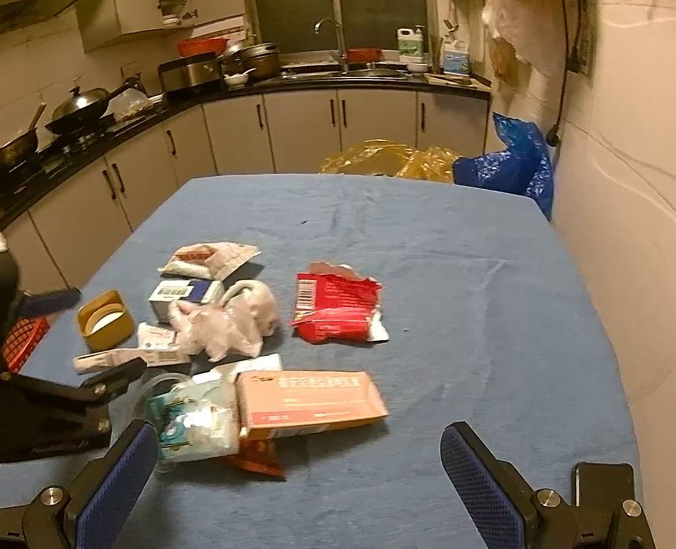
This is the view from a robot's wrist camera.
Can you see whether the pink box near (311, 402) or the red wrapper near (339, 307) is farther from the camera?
The red wrapper
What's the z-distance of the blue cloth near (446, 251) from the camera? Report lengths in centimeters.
44.7cm
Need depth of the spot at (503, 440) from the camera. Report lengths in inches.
9.5in
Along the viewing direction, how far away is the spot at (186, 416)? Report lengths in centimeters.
21.1cm
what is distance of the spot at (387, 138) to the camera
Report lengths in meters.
1.599m
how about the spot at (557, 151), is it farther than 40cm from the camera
Yes
